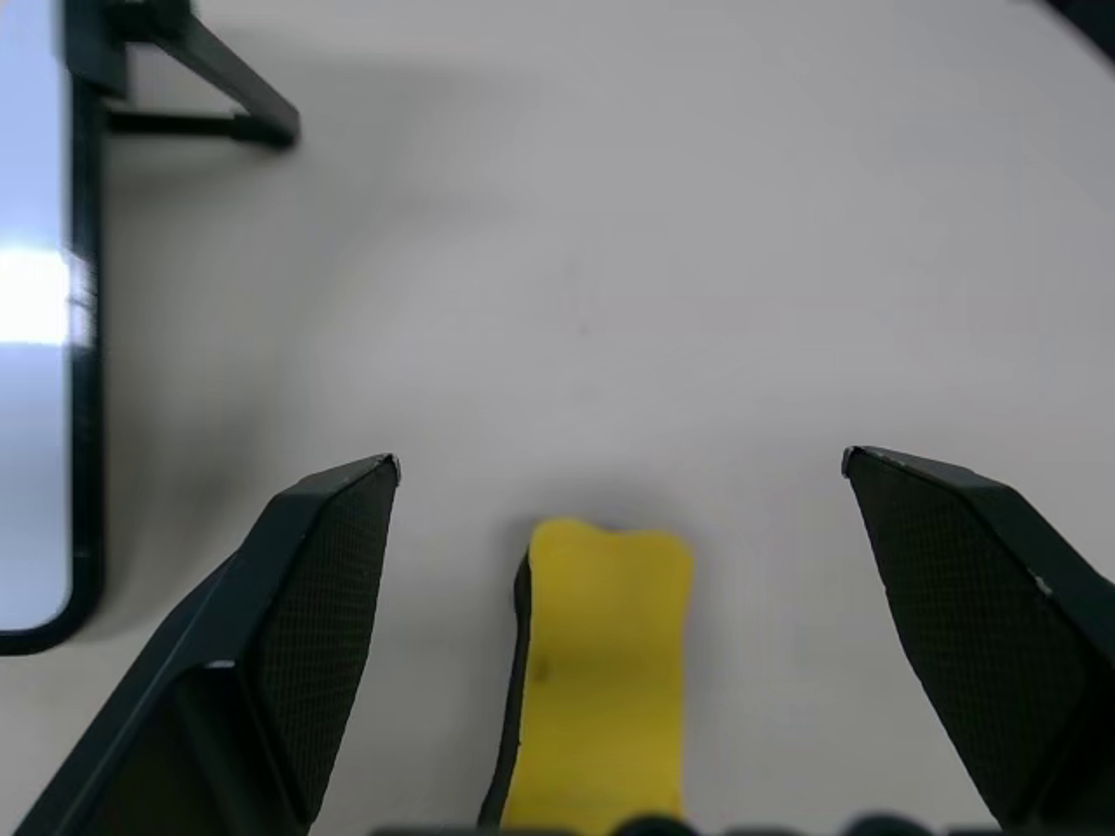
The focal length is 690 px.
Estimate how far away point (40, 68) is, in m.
0.120
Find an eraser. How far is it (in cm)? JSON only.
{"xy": [601, 669], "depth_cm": 13.5}
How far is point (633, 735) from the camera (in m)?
0.130
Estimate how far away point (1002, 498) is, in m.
0.075
